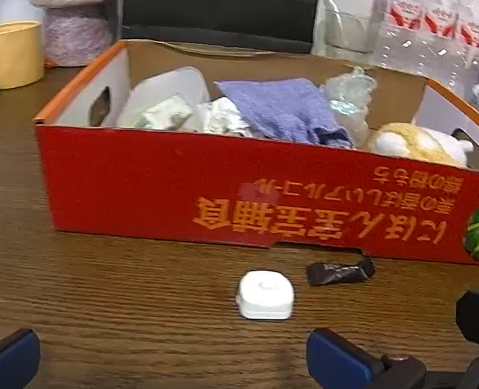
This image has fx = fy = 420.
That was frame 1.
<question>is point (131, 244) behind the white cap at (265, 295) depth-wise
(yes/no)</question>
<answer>Yes</answer>
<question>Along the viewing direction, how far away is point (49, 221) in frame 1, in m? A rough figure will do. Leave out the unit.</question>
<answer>0.25</answer>
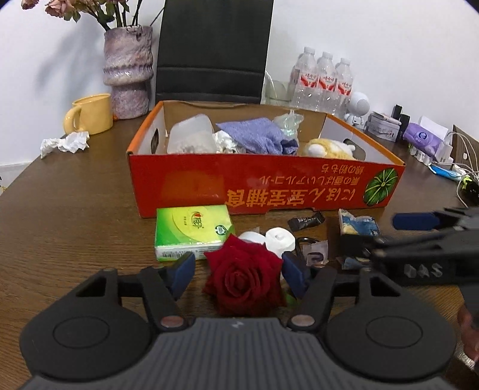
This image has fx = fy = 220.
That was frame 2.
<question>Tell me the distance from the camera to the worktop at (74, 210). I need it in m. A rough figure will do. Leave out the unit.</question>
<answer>0.21</answer>
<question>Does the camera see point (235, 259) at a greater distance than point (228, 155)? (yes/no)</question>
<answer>No</answer>
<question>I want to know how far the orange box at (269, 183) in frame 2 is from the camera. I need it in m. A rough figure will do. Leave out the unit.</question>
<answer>0.21</answer>
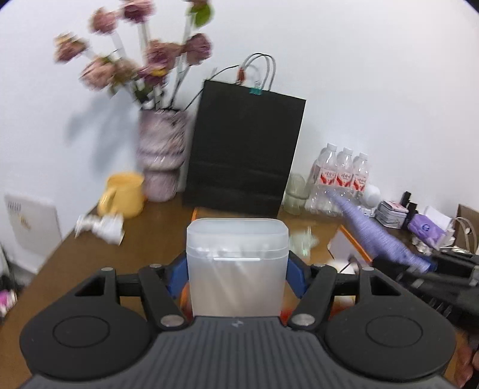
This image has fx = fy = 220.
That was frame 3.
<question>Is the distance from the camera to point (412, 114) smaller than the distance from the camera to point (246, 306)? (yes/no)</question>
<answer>No</answer>
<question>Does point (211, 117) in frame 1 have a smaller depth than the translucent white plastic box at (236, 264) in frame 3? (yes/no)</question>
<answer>No</answer>
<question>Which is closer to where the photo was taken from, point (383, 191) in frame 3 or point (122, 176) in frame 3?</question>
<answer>point (122, 176) in frame 3</answer>
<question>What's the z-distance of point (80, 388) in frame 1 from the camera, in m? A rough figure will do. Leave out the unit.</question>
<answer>0.15</answer>
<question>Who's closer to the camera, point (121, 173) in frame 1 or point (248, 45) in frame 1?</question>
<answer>point (121, 173) in frame 1</answer>
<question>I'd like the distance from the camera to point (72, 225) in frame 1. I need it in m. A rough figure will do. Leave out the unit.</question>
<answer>0.24</answer>
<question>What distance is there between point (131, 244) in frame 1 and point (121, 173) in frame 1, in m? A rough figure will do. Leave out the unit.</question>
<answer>0.05</answer>
